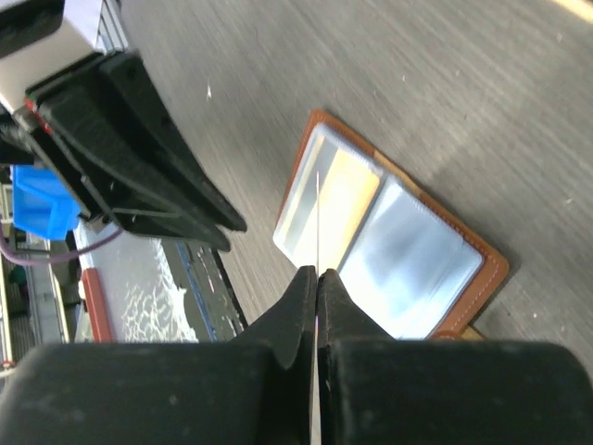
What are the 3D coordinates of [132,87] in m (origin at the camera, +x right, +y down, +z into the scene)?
(-0.094, -0.078, 0.238)

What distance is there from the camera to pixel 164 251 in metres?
0.513

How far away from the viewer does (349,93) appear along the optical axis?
0.820 feet

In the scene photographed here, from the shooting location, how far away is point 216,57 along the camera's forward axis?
0.387 metres

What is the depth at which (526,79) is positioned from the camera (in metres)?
0.165

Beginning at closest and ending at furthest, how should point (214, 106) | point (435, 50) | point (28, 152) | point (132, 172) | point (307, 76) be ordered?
point (435, 50), point (132, 172), point (307, 76), point (28, 152), point (214, 106)

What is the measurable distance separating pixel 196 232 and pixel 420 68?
16.1 centimetres

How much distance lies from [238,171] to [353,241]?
0.165 meters

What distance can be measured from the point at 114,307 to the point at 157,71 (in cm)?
43.8

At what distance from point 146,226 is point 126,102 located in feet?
0.262

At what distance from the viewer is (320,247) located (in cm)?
25.8

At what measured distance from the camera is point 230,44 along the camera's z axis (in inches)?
14.35

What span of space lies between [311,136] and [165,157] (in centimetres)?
9.1

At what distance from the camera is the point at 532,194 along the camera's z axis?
166 mm

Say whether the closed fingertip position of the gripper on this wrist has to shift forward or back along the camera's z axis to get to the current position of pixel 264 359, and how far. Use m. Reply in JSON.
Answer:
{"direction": "back", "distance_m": 0.109}

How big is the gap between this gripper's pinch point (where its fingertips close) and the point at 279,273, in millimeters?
177

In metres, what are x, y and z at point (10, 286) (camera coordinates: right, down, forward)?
(-2.587, 0.578, 3.785)

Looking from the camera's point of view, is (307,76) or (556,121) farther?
(307,76)

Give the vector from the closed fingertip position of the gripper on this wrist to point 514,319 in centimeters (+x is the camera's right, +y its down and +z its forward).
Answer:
(9.2, 2.4, 2.5)

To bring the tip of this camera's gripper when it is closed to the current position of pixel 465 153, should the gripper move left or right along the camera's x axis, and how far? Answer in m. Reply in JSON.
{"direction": "right", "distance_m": 0.075}

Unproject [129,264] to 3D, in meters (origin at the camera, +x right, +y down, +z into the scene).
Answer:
(-0.261, 0.066, 0.646)

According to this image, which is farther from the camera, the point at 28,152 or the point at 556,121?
the point at 28,152

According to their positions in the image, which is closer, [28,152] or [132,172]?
[132,172]

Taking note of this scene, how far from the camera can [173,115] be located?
0.481 metres

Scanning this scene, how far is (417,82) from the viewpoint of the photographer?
0.686ft

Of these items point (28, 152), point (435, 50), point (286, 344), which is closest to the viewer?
point (286, 344)

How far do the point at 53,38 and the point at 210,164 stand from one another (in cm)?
19.7
